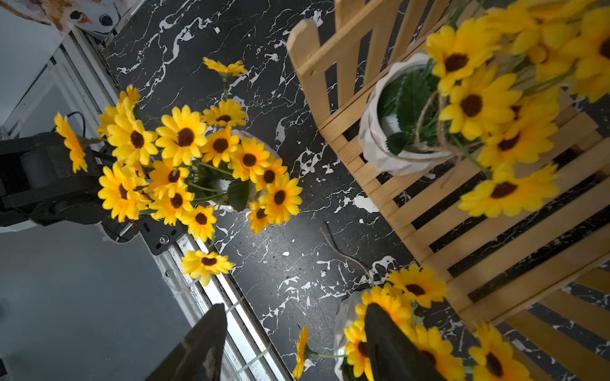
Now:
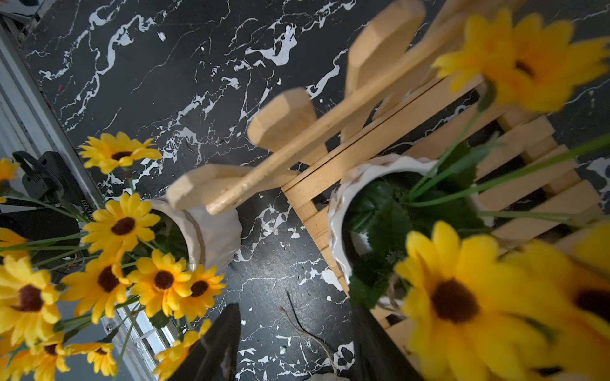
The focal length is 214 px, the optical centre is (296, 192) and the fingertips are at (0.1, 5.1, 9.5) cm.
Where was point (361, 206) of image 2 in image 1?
[390, 96]
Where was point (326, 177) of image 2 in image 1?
[354, 113]
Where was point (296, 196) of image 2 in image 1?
[330, 132]
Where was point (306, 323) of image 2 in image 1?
[342, 246]
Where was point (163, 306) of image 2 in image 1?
[250, 176]
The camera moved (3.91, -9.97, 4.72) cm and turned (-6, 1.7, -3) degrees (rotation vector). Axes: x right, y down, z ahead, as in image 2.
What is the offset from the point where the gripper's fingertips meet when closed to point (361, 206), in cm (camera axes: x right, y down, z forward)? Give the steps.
Same point in image 1: (390, 96)
Lens distortion: small, but non-square pixels can throw off triangulation
Estimated depth ≈ 12.8 cm
Right of the camera = (x − centre x) × depth ÷ focal length = (361 − 296) × 12.8 ÷ 214 = 3.9 cm
Down from the camera = (y − centre y) × depth ÷ focal length = (206 − 192) × 12.8 ÷ 214 = 0.8 cm
From the fingertips = (right, down, depth) − fingertips = (3.9, 0.8, 12.8) − (0.1, 5.1, 9.5) = (3.8, -4.3, 3.3) cm
Between the fingers? no
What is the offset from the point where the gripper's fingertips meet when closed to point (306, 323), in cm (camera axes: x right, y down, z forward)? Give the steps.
Same point in image 1: (342, 246)
Lens distortion: small
With the camera's turn undone = (342, 246) rotated by (6, -1.7, 3) degrees = (332, 225)
Parallax in y = 225 − 323 = -98 px
Pixels from centre = 225 − 192 = 33 px
Depth = (focal length × move down − pixels from centre × move ahead) ÷ parallax = (214 × (-9.97) − 33 × 4.72) ÷ (-98) = (-2133.58 − 155.76) ÷ (-98) = -2289.34 ÷ (-98) = 23.4 cm
Right of the camera ≈ 1.1 cm
Down from the camera ≈ 13.3 cm
From the fingertips = (right, down, depth) − fingertips = (1.1, 13.3, 23.4) − (0.1, 5.1, 9.5) = (1.0, 8.2, 13.9) cm
Between the fingers? no
